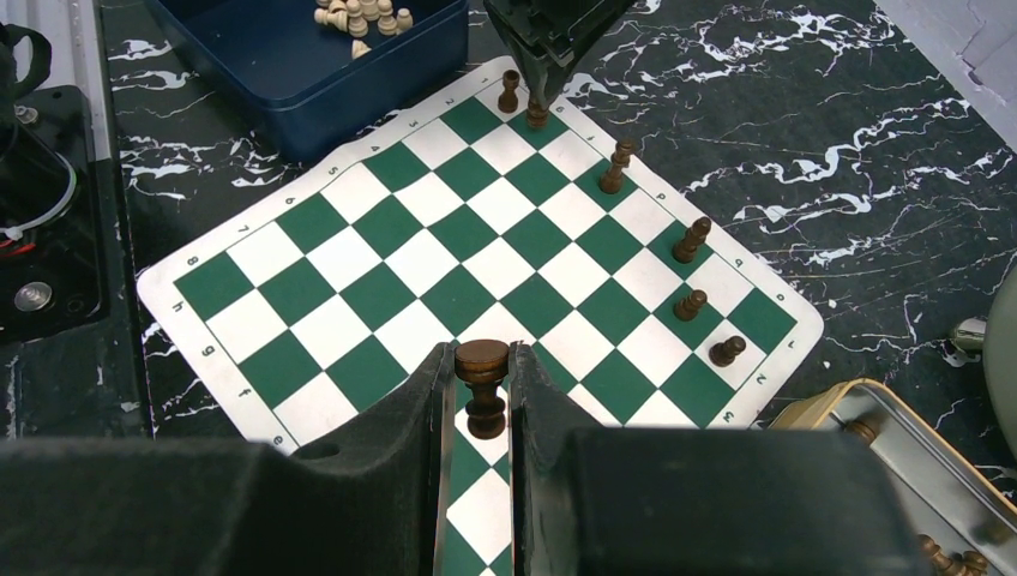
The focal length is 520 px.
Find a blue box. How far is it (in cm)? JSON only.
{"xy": [274, 59], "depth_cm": 41.8}
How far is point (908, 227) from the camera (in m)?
0.408
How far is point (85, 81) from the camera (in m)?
0.397
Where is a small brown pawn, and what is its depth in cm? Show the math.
Position in the image: (481, 354)
Endpoints: (482, 340), (482, 438)
Span in pixels = 438 − 340 = 98 px
True span ≈ 2.9 cm
Depth = focal length × true span / span in pixels = 520 × 2.9 / 98 = 15.4 cm
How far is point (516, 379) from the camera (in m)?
0.114
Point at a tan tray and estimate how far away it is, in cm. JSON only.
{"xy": [958, 509], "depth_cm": 29.5}
